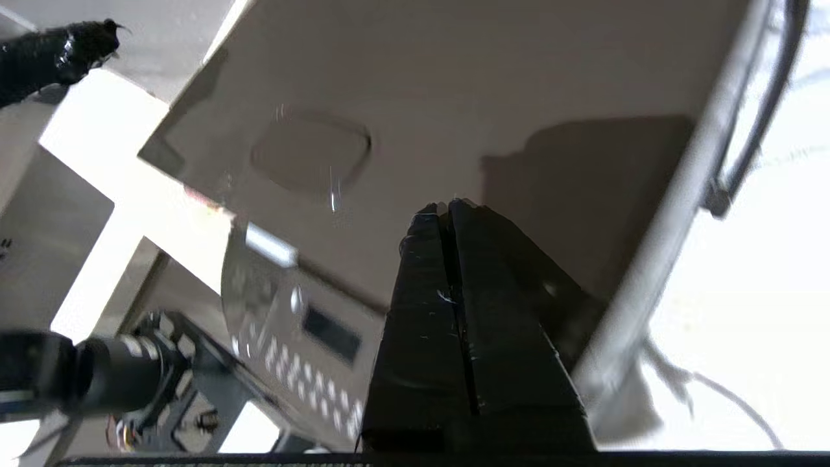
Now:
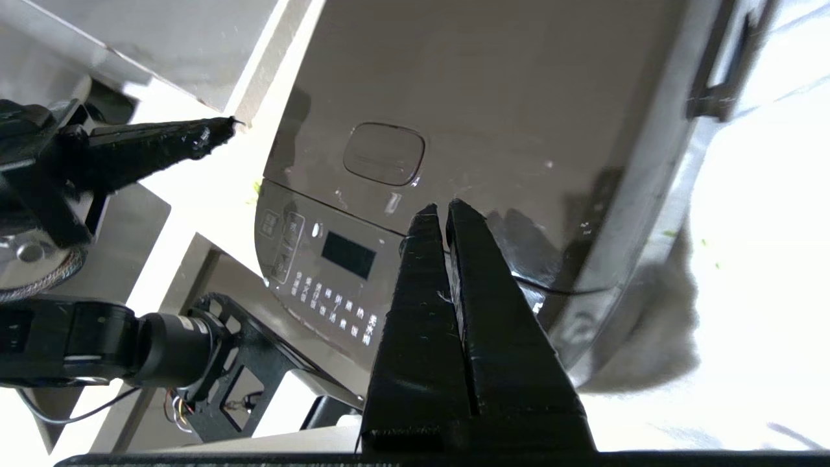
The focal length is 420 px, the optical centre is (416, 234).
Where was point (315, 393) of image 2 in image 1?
[278, 426]
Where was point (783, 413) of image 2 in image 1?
out of view
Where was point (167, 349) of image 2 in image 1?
[112, 379]
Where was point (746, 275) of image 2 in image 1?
[718, 342]
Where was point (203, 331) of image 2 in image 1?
[153, 355]
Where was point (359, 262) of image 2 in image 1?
[347, 346]
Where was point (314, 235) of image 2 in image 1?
[292, 306]
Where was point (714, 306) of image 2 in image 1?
[687, 370]
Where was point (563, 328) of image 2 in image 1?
hidden
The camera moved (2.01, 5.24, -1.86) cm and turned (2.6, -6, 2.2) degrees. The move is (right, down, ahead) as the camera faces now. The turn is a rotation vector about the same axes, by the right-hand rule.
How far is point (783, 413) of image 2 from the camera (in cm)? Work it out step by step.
Match in image 1: out of view, so can't triangulate
Estimated depth ≈ 26.0 cm
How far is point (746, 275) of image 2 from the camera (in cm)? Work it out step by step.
Match in image 1: (718, 342)
Lens distortion: small
With the camera's turn undone = (718, 342) rotated by (-2.6, 6, -2.2) degrees = (800, 359)
Disparity in y = 359 - 275 = 84 px
Pixels from centre = 359 - 234 = 125 px
Depth = (focal length * move down - pixels from centre * move ahead) / disparity = (420 * 5.24 - 125 * (-1.86)) / 84 = (2200.8 - (-232.5)) / 84 = 2433.3 / 84 = 29.0 cm
